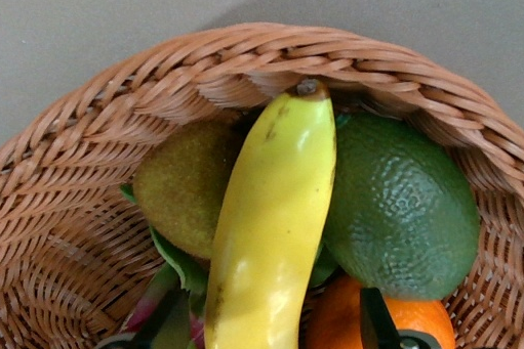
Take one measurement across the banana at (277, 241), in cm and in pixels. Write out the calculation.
Physical span ≈ 3.8 cm
Edge pixels: (214, 240), (319, 242)
Span in pixels = √((319 − 214)² + (242 − 240)²) = 105 px
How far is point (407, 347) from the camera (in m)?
0.110
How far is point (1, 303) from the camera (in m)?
0.228
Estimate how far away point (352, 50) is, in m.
0.124
